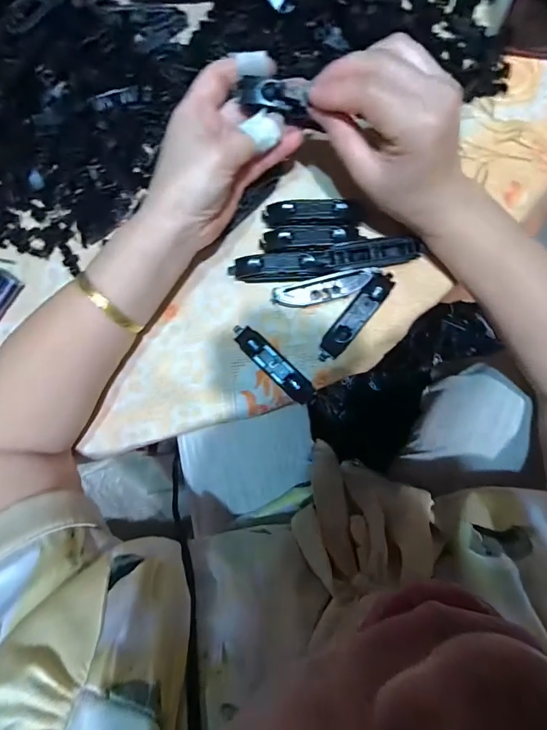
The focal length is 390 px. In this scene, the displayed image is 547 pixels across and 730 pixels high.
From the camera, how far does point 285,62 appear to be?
0.31 meters

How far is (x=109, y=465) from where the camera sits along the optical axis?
0.68 m

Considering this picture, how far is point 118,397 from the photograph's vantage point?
323 mm

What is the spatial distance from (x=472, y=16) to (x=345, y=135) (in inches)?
7.63

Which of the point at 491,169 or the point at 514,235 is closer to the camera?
the point at 514,235

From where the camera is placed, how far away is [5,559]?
0.694 ft

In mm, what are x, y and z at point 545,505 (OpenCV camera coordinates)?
(175, 90, 253)

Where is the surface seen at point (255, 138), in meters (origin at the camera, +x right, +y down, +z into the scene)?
(-0.012, -0.146, 0.253)

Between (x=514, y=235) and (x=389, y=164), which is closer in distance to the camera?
(x=389, y=164)

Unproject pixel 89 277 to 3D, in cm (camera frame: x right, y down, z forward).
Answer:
(-12.3, -5.8, 26.2)

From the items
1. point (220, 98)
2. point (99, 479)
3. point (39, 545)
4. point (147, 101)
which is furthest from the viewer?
point (99, 479)

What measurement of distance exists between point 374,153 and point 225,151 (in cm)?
9.1

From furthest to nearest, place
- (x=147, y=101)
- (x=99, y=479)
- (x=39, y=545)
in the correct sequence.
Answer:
(x=99, y=479)
(x=147, y=101)
(x=39, y=545)

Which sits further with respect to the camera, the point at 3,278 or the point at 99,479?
the point at 99,479

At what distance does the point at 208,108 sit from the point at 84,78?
0.13 m

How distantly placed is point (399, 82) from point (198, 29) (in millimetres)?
205

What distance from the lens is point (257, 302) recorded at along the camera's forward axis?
1.019ft

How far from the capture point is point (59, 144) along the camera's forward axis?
316 millimetres

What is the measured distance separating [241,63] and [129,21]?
149 mm

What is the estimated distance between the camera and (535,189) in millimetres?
306

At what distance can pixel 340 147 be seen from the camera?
0.25 metres

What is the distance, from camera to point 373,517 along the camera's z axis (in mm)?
316

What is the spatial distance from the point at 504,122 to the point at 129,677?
0.43 metres
